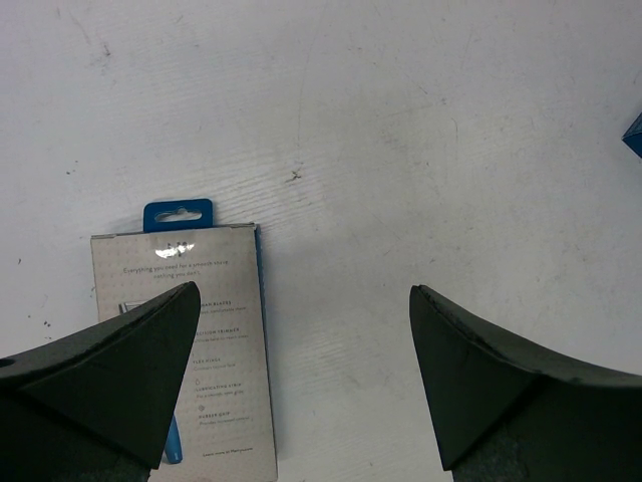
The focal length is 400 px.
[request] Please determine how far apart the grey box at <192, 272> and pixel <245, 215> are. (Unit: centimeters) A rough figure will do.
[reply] about 6 cm
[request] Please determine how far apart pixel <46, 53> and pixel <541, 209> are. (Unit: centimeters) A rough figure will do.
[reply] about 41 cm
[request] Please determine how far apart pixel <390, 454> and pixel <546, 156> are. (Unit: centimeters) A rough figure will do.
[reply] about 29 cm
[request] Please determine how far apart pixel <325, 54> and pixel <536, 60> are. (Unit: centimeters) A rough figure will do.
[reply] about 18 cm
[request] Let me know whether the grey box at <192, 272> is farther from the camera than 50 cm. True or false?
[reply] false
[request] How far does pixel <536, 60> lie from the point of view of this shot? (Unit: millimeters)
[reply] about 331 mm
